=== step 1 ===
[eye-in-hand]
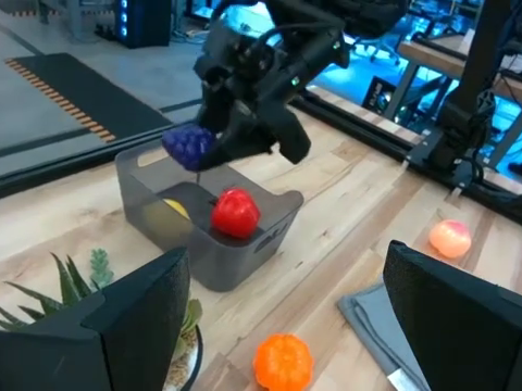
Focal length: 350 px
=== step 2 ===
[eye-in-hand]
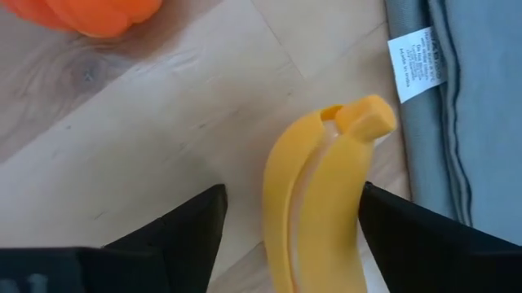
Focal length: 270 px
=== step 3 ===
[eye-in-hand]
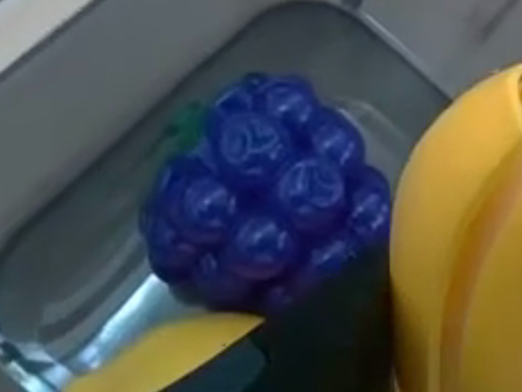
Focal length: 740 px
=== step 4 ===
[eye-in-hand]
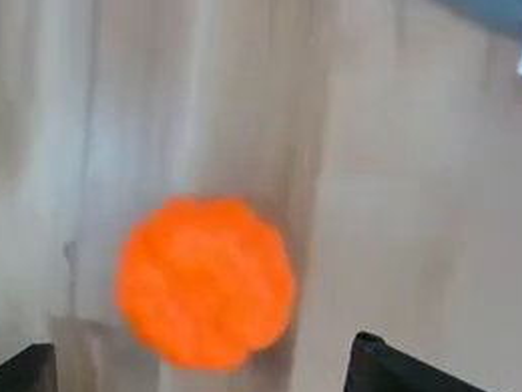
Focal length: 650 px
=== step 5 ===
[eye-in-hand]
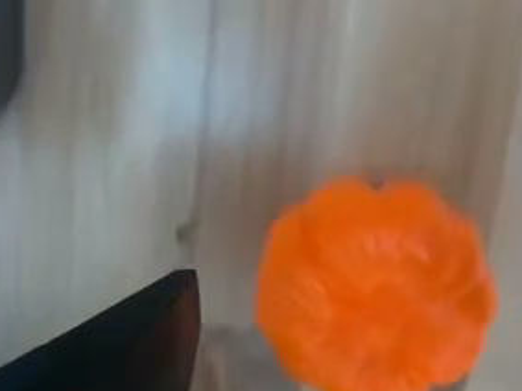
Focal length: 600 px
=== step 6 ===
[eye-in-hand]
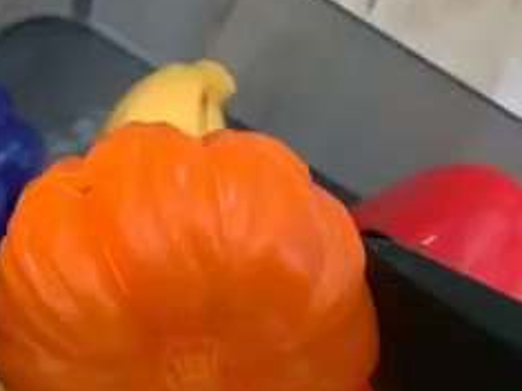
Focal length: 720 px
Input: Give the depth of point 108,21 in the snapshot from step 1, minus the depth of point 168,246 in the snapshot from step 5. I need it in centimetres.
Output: 350.5 centimeters
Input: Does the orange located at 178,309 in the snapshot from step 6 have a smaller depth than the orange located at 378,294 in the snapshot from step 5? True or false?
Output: True
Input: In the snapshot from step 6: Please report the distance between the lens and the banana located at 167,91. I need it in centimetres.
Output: Around 15.7 centimeters
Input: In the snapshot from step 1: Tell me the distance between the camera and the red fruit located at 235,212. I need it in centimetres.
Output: Around 42.0 centimeters
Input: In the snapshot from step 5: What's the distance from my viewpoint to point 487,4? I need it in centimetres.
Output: Around 13.9 centimeters
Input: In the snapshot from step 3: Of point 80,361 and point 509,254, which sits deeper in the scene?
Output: Point 80,361
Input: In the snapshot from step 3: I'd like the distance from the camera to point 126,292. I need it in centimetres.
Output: Around 18.6 centimeters
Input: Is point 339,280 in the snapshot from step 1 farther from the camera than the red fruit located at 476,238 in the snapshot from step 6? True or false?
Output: True
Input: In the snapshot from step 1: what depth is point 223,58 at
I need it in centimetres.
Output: Around 34.1 centimeters
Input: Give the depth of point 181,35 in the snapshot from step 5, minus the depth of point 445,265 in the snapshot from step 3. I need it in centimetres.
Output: 6.8 centimeters
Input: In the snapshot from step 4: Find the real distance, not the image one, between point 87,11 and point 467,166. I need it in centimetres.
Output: Around 12.8 centimeters
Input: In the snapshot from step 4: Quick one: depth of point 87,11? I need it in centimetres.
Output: Around 21.2 centimeters
